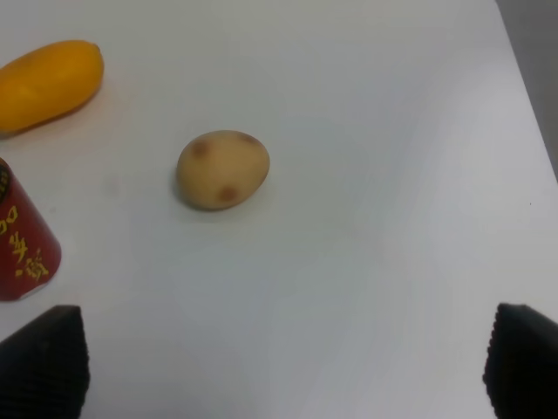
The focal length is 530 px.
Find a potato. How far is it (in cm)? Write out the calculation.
Pixel: (222, 170)
Opposite edges: (176, 170), (268, 170)
Size in pixels = 268 - 176 = 92 px
Real size ~ 7.3 cm
Depth = focal length * real size / size in pixels = 530 * 7.3 / 92 = 42.1 cm
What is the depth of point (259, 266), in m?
0.419
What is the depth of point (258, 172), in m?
0.428
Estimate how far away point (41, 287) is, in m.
0.402
